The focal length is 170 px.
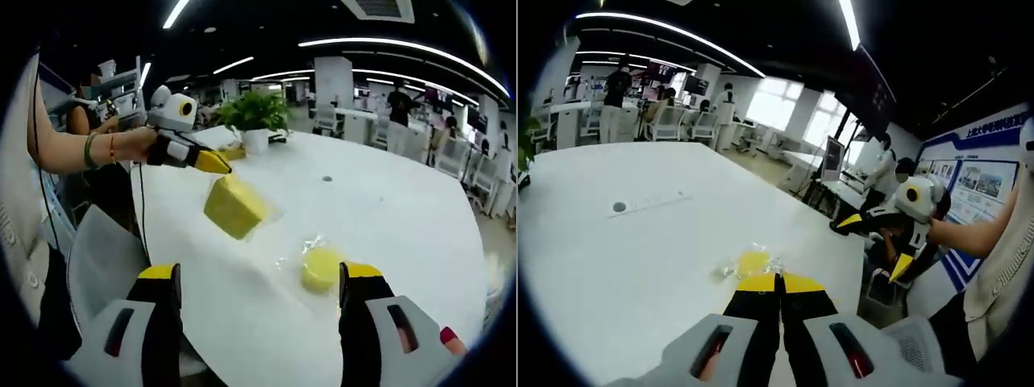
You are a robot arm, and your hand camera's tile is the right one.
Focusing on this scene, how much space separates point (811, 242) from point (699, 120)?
9.696 feet

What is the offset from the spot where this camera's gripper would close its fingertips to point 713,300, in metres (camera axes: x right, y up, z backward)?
(-0.111, -0.133, -0.113)

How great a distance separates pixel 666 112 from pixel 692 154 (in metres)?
1.748

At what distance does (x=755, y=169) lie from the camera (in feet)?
11.796

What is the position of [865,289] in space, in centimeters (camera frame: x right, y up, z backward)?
(52.1, -57.3, -81.4)

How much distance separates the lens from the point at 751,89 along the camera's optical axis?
16.648 ft

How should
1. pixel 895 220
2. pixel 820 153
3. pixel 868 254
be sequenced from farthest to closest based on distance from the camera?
pixel 820 153, pixel 868 254, pixel 895 220

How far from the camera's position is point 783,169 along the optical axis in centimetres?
451.3

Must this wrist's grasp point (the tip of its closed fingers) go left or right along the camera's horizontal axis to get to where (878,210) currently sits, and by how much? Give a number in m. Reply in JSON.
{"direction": "right", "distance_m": 0.183}

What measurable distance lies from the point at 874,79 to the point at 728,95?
3076 millimetres

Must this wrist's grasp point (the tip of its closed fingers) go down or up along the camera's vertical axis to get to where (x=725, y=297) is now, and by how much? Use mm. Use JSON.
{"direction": "down", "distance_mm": 135}

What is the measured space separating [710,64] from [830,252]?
6.945 m

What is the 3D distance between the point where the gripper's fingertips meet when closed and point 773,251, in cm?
31.9

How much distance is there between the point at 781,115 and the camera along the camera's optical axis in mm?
4891

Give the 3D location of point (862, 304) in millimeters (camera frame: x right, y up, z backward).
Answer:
(533, -714, -837)

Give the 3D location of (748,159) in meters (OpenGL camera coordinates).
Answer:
(-0.756, 0.861, -4.154)

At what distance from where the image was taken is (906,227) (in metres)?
0.242

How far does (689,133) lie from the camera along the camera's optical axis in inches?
107.57

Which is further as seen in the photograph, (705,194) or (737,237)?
(705,194)

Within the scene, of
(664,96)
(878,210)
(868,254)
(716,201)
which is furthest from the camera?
(664,96)

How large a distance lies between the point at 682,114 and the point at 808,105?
368.7 centimetres

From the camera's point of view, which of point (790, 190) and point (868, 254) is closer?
point (868, 254)

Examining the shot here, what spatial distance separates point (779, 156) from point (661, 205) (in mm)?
4699

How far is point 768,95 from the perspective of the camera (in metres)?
4.937

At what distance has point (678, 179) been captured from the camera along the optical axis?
0.541 meters

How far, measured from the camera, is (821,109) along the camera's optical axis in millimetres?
4423

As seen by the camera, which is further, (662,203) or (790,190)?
(790,190)
